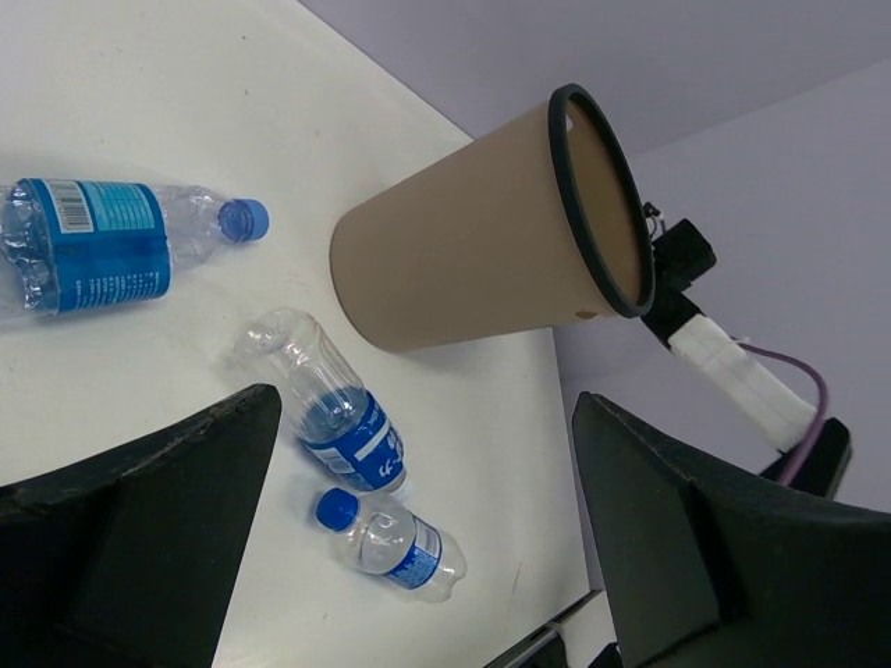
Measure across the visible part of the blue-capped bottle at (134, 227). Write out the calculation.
Physical size ~ 6.7 cm
Edges: (134, 184), (134, 299)
Size in pixels = 299 - 184 = 115 px
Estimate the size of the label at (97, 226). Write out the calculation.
Physical size ~ 6.7 cm
Edges: (90, 181), (109, 303)
Size in pixels = sqrt((109 - 90)**2 + (303 - 181)**2) = 123 px
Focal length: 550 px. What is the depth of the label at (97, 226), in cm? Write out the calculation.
Distance = focal length * physical size / size in pixels = 550 * 6.7 / 123 = 30.0 cm
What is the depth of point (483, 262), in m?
0.425
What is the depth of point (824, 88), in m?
0.791
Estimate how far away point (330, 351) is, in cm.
40.2
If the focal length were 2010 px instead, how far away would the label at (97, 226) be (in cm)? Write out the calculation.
Distance = focal length * physical size / size in pixels = 2010 * 6.7 / 123 = 109.5 cm
